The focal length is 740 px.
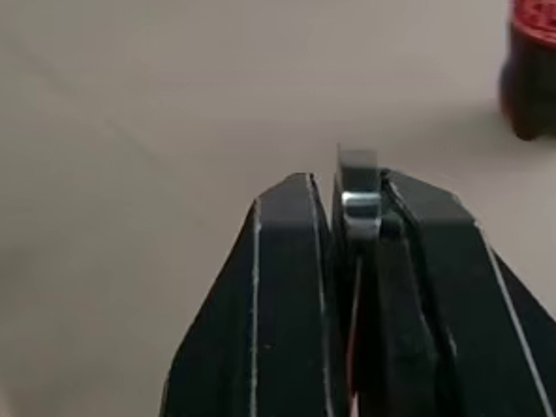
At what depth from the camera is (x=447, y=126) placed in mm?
431

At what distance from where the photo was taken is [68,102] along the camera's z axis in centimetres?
46.9

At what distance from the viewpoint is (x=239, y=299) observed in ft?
0.229

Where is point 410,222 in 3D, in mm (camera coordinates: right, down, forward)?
(14, 1, 78)

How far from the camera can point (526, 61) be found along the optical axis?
377mm

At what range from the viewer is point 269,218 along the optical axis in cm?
7.9

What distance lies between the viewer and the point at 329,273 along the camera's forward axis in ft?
0.239

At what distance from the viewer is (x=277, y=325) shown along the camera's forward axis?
6.5cm

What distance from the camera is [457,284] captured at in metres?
0.070

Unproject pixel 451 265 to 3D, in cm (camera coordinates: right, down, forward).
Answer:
(1.7, 0.5, 7.2)

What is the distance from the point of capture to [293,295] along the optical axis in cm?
6.8
